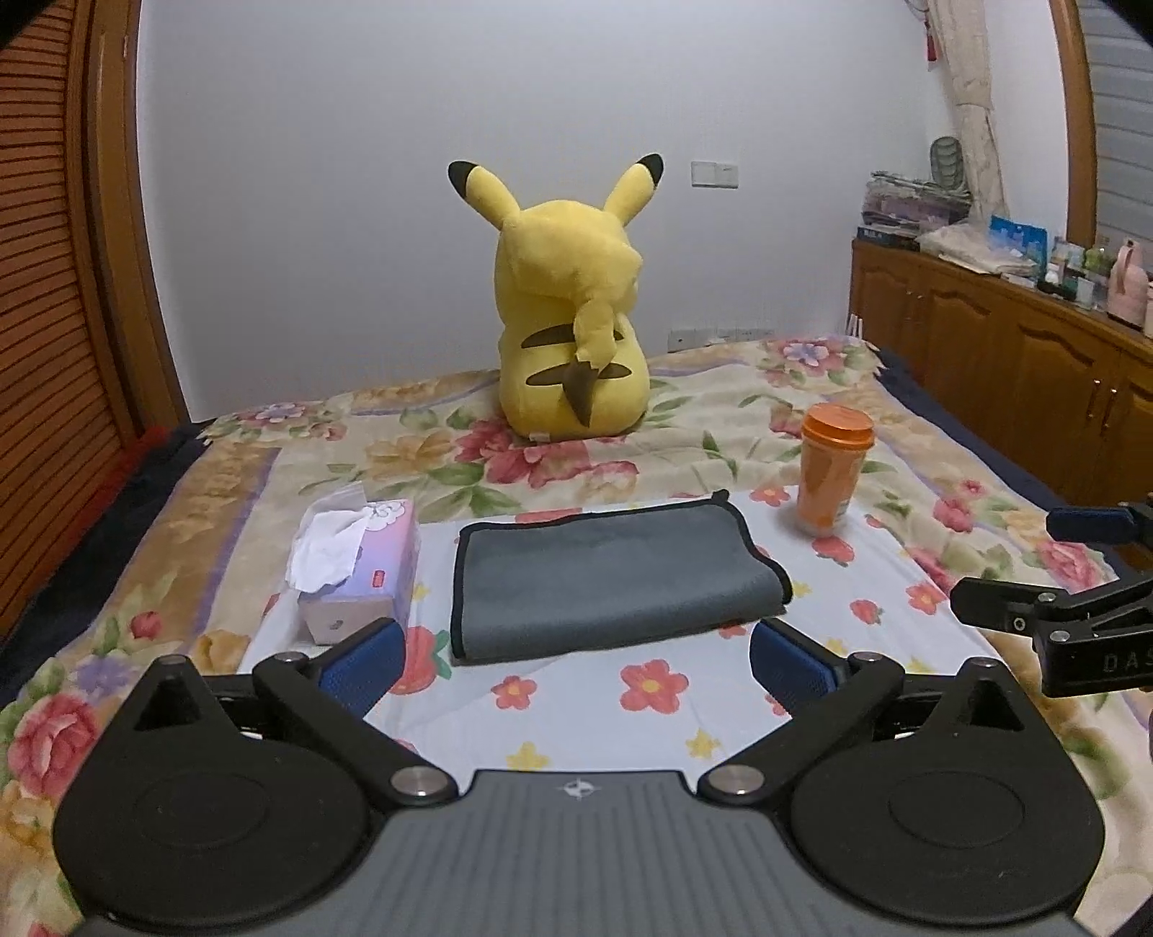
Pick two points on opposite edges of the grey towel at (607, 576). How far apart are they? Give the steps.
Actual size ~ 30.0 cm
Edge pixels: (453, 597), (764, 556)
Apparent size = sqrt((764 - 453)**2 + (597 - 556)**2) = 314 px
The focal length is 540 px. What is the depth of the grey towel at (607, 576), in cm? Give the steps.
Depth = focal length * actual size / apparent size = 540 * 30.0 / 314 = 51.6 cm
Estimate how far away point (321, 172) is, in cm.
129.6
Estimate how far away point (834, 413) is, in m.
0.511
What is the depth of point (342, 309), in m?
1.552
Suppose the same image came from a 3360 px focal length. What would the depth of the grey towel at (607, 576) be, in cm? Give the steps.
Depth = focal length * actual size / apparent size = 3360 * 30.0 / 314 = 321.0 cm
